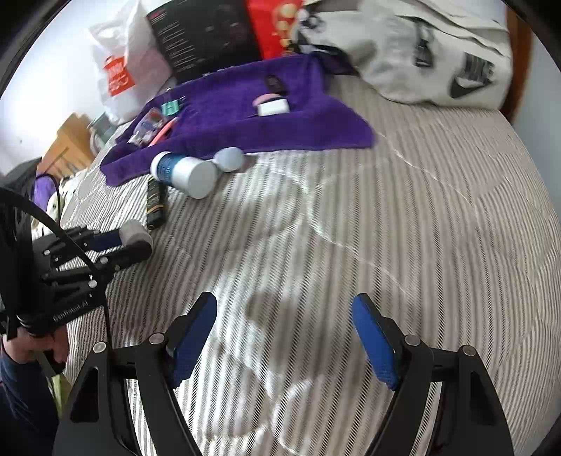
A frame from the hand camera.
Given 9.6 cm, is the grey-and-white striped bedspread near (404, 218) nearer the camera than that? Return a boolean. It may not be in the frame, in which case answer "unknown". False
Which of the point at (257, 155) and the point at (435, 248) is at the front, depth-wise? The point at (435, 248)
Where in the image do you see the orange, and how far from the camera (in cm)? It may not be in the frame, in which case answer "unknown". unknown
